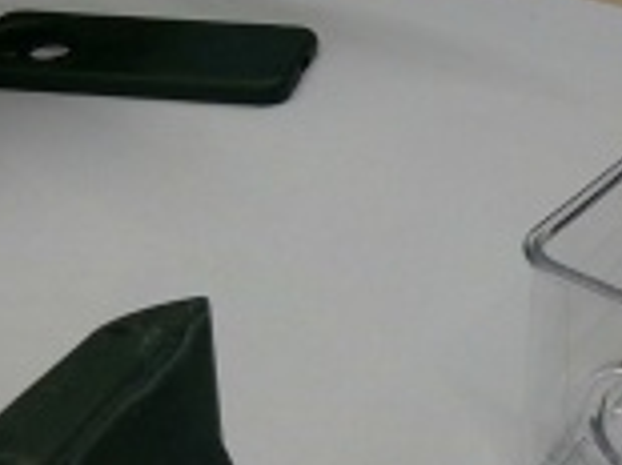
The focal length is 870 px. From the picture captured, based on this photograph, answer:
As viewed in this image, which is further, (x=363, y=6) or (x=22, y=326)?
(x=363, y=6)

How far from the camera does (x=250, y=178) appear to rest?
35.0 cm

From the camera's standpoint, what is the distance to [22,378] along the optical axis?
260 millimetres

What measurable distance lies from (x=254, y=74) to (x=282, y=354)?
0.607 ft

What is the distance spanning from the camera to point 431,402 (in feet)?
0.779

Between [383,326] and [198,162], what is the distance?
0.427 ft

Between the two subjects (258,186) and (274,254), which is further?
(258,186)

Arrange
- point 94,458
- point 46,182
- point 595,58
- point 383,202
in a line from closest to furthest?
1. point 94,458
2. point 383,202
3. point 46,182
4. point 595,58

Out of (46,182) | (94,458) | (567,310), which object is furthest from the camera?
(46,182)

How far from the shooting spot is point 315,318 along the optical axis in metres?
0.273

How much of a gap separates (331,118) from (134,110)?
0.087m

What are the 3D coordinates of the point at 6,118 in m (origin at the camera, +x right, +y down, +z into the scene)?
(-0.126, -0.048, 0.405)

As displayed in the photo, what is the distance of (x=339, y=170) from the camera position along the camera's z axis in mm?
352

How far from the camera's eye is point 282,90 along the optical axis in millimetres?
407

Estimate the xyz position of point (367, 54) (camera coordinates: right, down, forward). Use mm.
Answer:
(30, -90, 453)

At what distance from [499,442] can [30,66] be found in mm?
297

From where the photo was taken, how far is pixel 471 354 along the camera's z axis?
0.253 metres

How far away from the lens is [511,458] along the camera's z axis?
21.7 centimetres

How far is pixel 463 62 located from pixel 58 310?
24.2 centimetres

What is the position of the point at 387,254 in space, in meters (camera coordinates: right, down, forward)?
(0.027, 0.008, 0.300)

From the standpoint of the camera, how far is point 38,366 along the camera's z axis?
26.4 cm

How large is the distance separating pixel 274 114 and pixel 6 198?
0.114 meters

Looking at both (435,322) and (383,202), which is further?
(383,202)
